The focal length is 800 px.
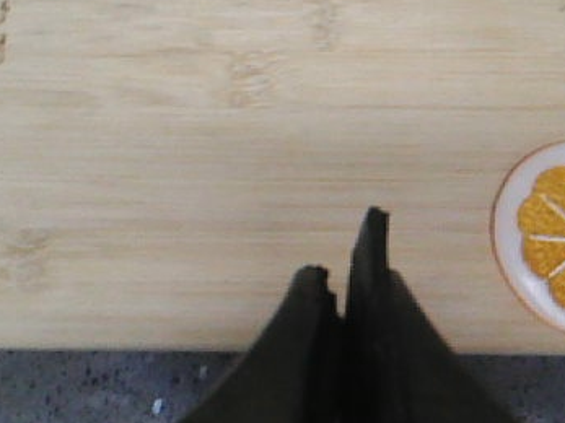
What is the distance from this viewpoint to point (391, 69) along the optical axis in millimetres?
245

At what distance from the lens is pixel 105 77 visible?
0.828 feet

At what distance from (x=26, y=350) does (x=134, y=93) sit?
0.08m

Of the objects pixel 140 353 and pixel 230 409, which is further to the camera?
pixel 140 353

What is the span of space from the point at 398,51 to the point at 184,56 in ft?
0.22

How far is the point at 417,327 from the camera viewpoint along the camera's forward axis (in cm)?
10.1

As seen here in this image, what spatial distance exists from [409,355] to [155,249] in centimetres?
15.8

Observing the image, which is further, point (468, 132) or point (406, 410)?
point (468, 132)

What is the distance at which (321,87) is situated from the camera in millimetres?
246

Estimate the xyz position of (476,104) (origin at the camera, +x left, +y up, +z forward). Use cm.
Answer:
(-6.0, 3.3, 24.0)

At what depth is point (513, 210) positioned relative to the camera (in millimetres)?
230

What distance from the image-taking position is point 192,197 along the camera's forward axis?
0.24 meters

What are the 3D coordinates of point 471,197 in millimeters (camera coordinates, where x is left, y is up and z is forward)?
(-57, 4, 236)

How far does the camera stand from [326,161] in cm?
24.2

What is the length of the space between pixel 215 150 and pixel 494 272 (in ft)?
0.30

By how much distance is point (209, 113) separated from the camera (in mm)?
248

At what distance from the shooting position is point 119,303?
0.789ft

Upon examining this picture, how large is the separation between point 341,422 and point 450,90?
0.15 metres

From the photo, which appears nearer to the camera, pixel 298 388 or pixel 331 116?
pixel 298 388

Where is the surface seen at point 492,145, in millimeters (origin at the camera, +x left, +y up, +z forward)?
(-64, 20, 238)
